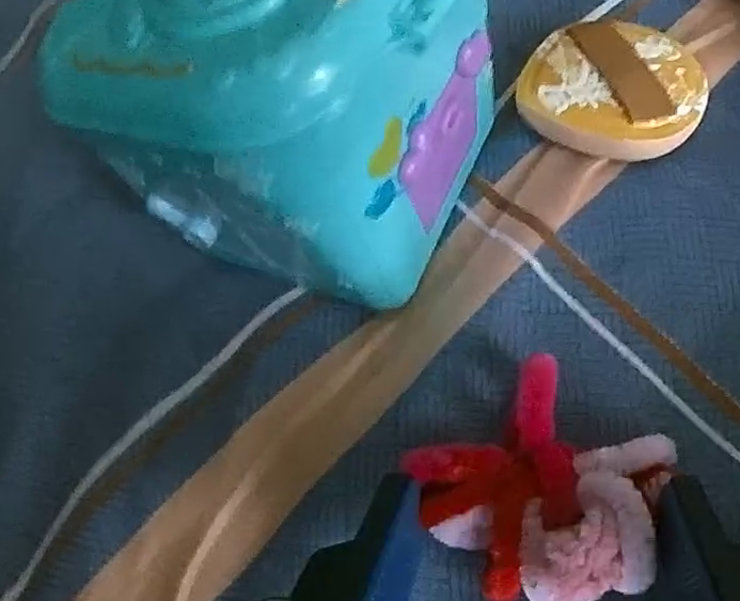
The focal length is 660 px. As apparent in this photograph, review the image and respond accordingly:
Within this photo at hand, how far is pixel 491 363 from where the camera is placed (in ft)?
0.475

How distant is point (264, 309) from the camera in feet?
0.551

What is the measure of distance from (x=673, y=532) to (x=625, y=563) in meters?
0.014

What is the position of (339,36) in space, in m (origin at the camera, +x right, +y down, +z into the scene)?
(-0.006, -0.039, 0.093)

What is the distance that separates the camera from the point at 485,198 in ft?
0.544

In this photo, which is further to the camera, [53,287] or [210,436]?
[53,287]

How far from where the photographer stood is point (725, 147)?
0.156 meters

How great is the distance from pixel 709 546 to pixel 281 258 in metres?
0.107

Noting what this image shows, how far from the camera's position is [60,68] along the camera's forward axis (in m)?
0.111

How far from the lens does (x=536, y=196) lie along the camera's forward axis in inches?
6.36

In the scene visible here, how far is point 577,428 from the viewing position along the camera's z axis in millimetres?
133

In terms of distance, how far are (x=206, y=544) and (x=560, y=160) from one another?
0.130m

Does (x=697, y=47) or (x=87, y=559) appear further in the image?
(x=697, y=47)

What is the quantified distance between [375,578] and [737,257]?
0.115 metres

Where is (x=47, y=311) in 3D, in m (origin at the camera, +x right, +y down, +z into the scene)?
(-0.099, 0.002, 0.183)

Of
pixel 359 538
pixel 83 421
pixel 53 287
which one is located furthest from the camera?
pixel 53 287

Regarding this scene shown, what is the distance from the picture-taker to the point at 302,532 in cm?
13.8

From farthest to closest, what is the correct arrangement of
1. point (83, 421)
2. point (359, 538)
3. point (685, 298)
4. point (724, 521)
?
point (83, 421)
point (685, 298)
point (724, 521)
point (359, 538)

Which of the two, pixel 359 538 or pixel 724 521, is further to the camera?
pixel 724 521

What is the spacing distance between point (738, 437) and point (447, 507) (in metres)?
0.065

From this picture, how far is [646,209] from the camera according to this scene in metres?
0.153

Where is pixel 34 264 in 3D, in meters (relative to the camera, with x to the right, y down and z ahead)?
(-0.109, -0.012, 0.192)

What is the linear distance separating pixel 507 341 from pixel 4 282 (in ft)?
0.527
